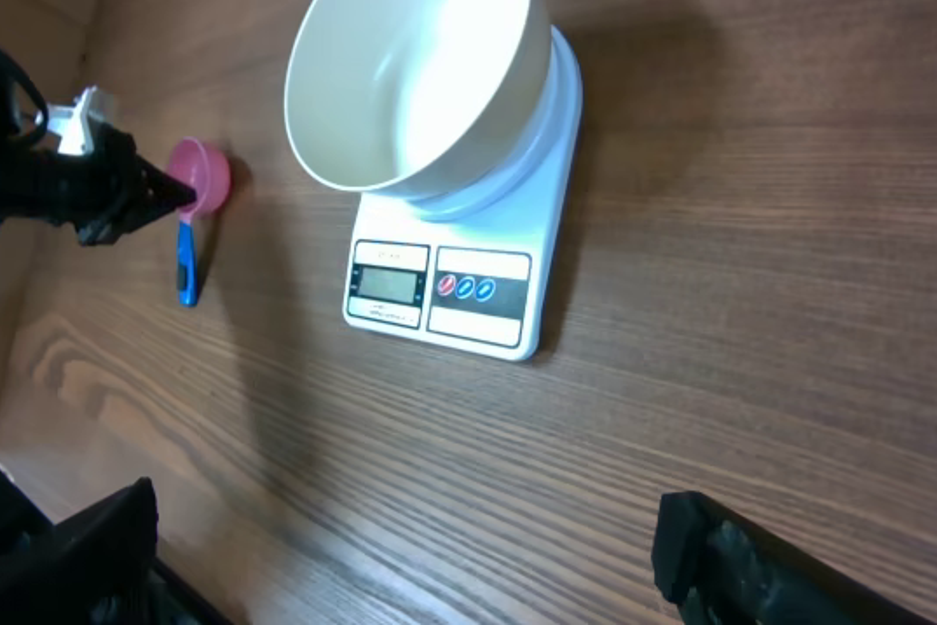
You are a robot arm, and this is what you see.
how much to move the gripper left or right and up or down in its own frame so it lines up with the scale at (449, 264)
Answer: 2.0 centimetres to the right, 5.1 centimetres down
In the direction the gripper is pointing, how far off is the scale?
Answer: 26.4 centimetres
